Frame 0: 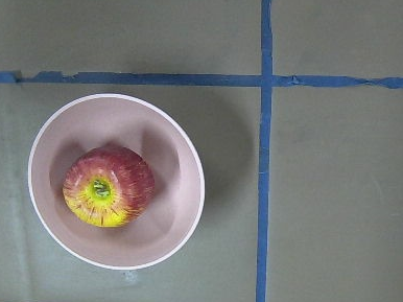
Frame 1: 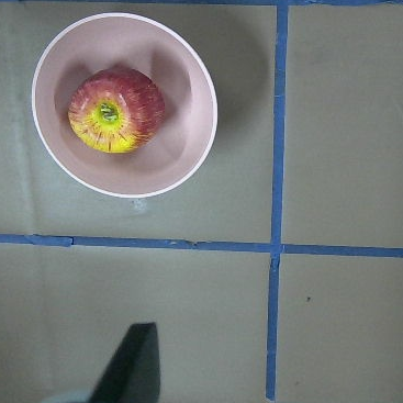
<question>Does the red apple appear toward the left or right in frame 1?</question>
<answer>left</answer>
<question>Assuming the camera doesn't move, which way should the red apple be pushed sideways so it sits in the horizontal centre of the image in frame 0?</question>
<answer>right</answer>
